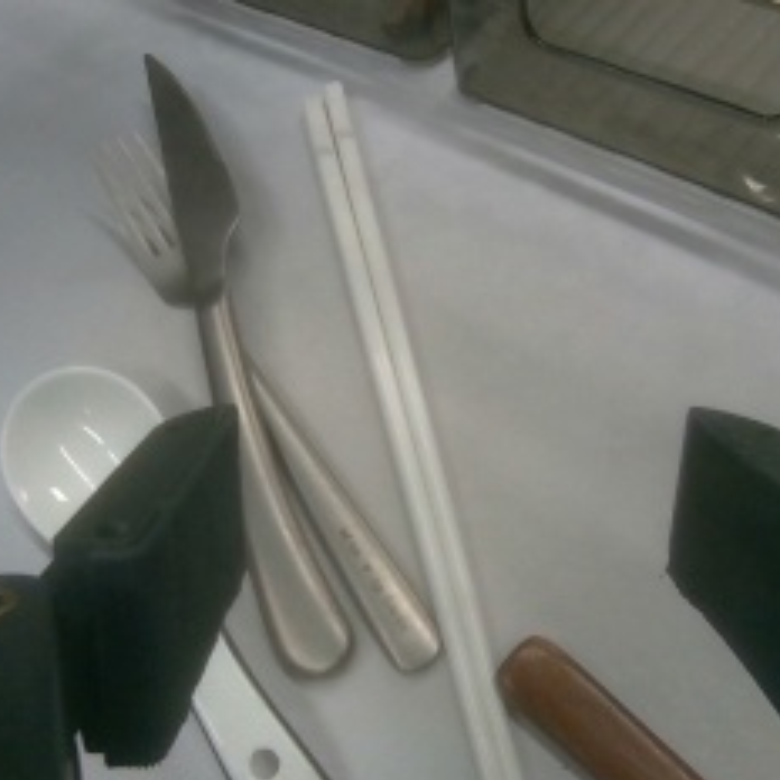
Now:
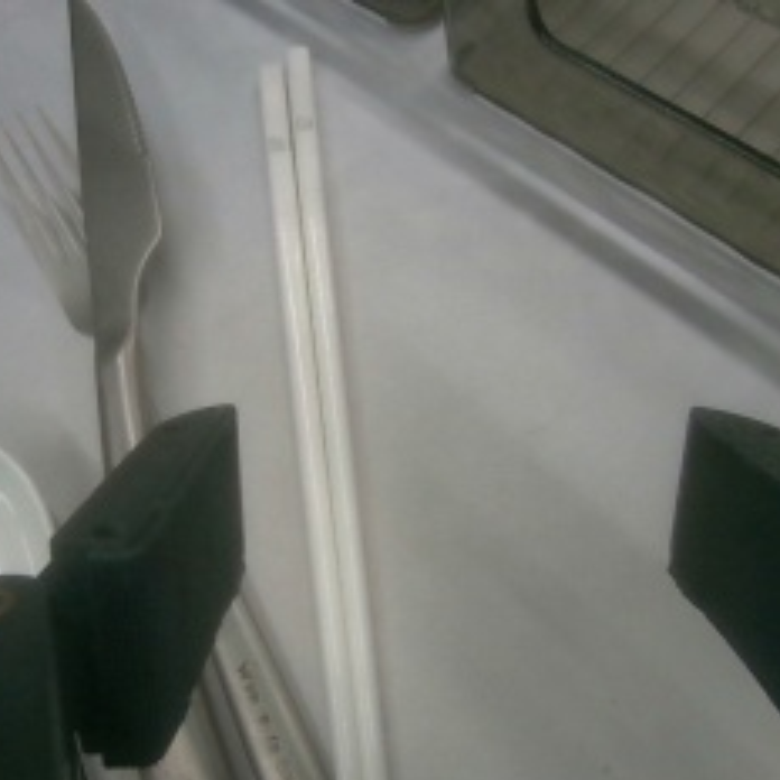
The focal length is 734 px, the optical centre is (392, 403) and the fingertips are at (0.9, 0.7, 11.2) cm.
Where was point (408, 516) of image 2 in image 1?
[470, 409]
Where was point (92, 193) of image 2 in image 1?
[181, 189]
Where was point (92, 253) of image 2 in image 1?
[184, 235]
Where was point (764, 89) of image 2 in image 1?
[713, 48]
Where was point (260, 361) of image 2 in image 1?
[330, 310]
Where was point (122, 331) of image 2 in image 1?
[218, 287]
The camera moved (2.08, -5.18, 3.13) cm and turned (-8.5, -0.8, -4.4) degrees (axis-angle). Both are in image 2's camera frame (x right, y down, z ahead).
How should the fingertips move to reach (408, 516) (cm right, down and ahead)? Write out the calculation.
In image 1: (470, 409)
Lens distortion: small
With the camera's turn undone = (470, 409) rotated by (8.5, 0.8, 4.4) degrees = (485, 306)
Disparity in y = 306 - 516 = -210 px
Pixels from centre = 306 - 403 = -97 px
Depth = (focal length × move down - pixels from centre × move ahead) / disparity = (734 × (-5.18) - (-97) × 3.13) / (-210) = (-3802.12 - (-303.61)) / (-210) = -3498.51 / (-210) = 16.7 cm
Right of the camera = (x - centre x) × depth / focal length = (408 - 392) × 16.7 / 734 = 0.4 cm
Down from the camera = (y - centre y) × depth / focal length = (516 - 403) × 16.7 / 734 = 2.6 cm
Offset = (right, down, depth) - fingertips = (0.4, 2.6, 16.7) - (0.9, 0.7, 11.2) = (-0.5, 1.9, 5.5) cm
Would closing now pinch that exact spot? no
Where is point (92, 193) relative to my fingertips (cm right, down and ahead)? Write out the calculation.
In image 1: (181, 189)
Lens distortion: small
With the camera's turn undone = (181, 189) rotated by (8.5, 0.8, 4.4) degrees = (202, 49)
Disparity in y = 49 - 193 = -144 px
Pixels from centre = 49 - 403 = -354 px
Depth = (focal length × move down - pixels from centre × move ahead) / disparity = (734 × (-5.18) - (-354) × 3.13) / (-144) = (-3802.12 - (-1108.02)) / (-144) = -2694.1 / (-144) = 18.7 cm
Right of the camera = (x - centre x) × depth / focal length = (92 - 392) × 18.7 / 734 = -7.6 cm
Down from the camera = (y - centre y) × depth / focal length = (193 - 403) × 18.7 / 734 = -5.4 cm
Offset = (right, down, depth) - fingertips = (-7.6, -5.4, 18.7) - (0.9, 0.7, 11.2) = (-8.5, -6.1, 7.5) cm
Would closing now pinch that exact spot? no
